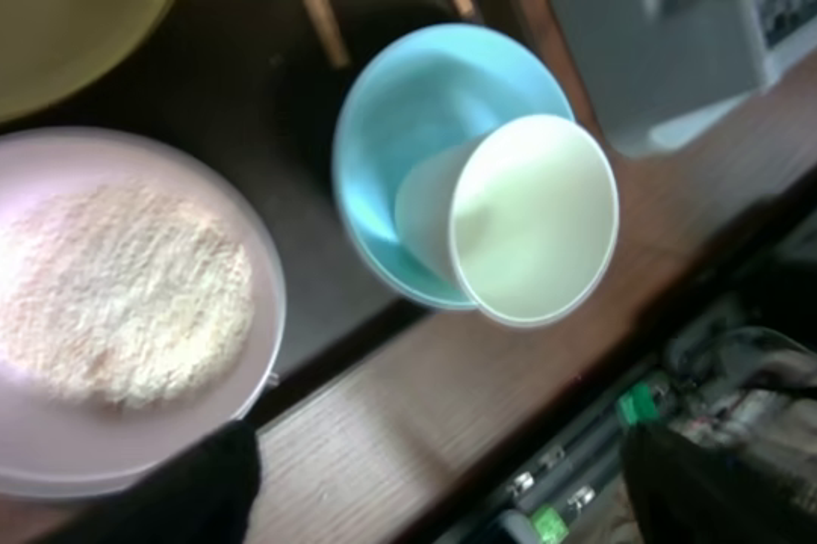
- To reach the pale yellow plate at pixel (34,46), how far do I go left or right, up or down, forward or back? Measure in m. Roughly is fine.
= 0.15 left, then 0.07 up, then 0.12 forward
